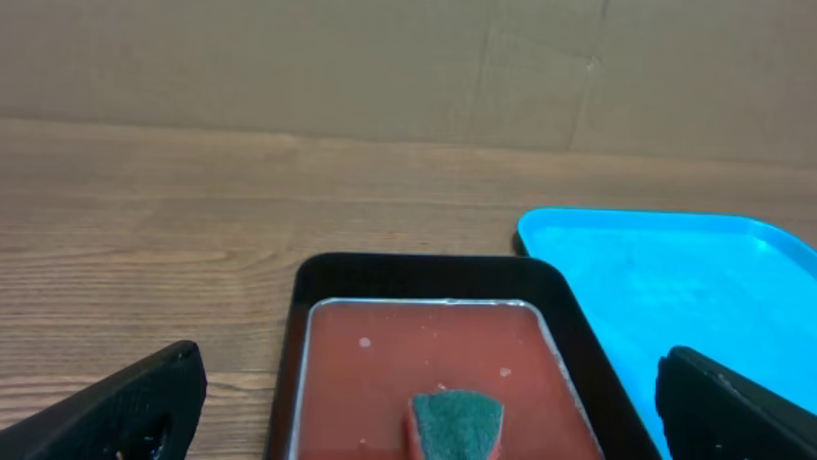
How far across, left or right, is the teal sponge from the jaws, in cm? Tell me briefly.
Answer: Something like 1.2 cm to the right.
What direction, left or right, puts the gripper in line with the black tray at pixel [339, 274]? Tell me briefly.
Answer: Going by the photo, left.
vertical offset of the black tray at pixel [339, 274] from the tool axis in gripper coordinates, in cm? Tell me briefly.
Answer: It's 12.1 cm down in the gripper's frame.
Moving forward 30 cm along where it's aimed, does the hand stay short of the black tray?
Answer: No
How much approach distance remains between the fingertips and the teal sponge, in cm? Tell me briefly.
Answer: Estimated 9.8 cm.
